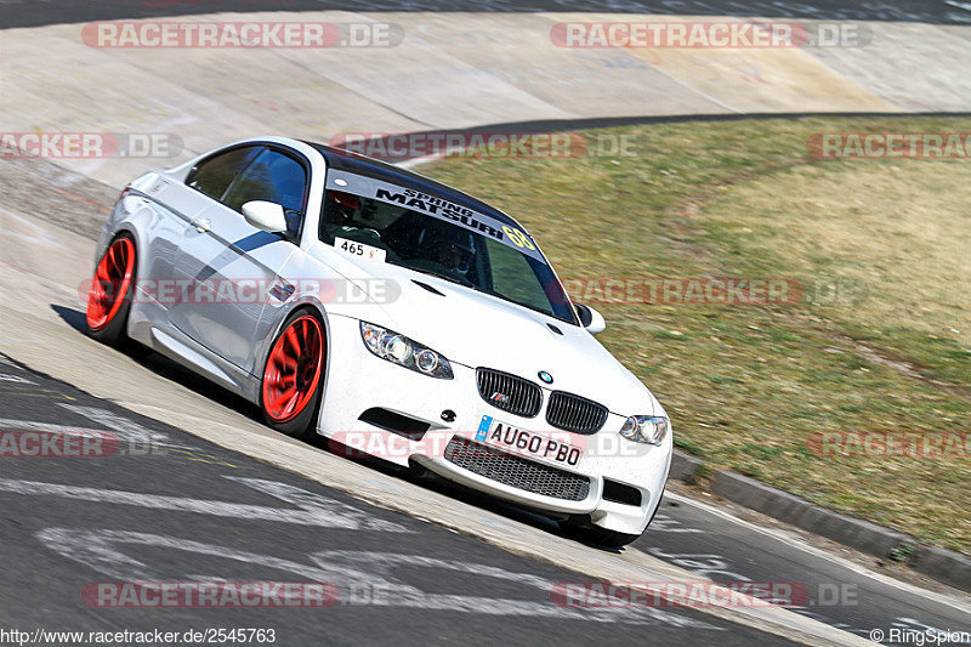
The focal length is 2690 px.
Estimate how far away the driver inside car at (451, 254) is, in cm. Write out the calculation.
Edge pixels: (457, 231), (458, 276)
True size ≈ 25.8 cm
Apparent size = √((458 − 457)² + (276 − 231)²) = 45 px
Distance = focal length × true size ÷ apparent size = 2690 × 25.8 ÷ 45 = 1542.3 cm
